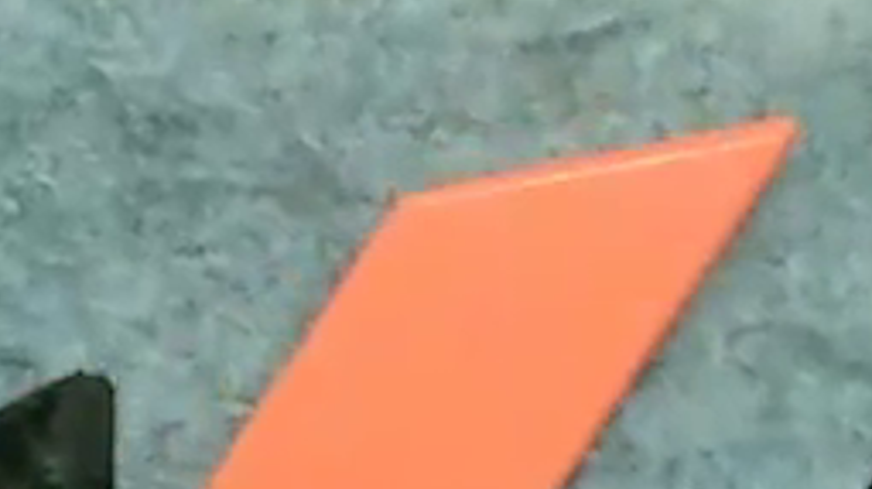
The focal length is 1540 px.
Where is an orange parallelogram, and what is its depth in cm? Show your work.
Position in the image: (470, 374)
Opposite edges: (328, 300), (577, 469)
Size in pixels = sqrt((577 - 328)**2 + (469 - 300)**2) = 301 px
Actual size ~ 2.5 cm
Depth = focal length * actual size / size in pixels = 1540 * 2.5 / 301 = 12.8 cm
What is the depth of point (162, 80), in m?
0.147
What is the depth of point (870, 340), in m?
0.137
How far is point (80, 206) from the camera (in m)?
0.147
